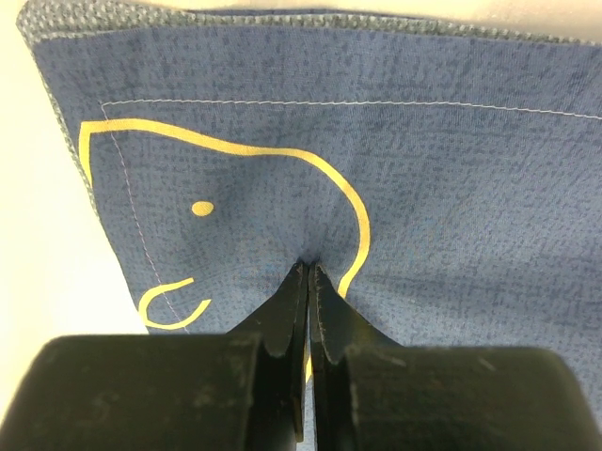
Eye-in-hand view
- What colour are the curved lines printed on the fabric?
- They're yellow.
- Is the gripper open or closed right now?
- It looks closed, with the fingertips together.
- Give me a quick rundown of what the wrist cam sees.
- A piece of fabric with a stitched border and a simple line drawing on it lies on a pale surface, filling most of the view. The gripper's dark fingers come in from the bottom edge, over the fabric.
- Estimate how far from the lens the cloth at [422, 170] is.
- Its depth is about 12.1 centimeters.
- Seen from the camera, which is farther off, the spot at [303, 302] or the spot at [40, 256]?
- The spot at [40, 256] is the more distant one.
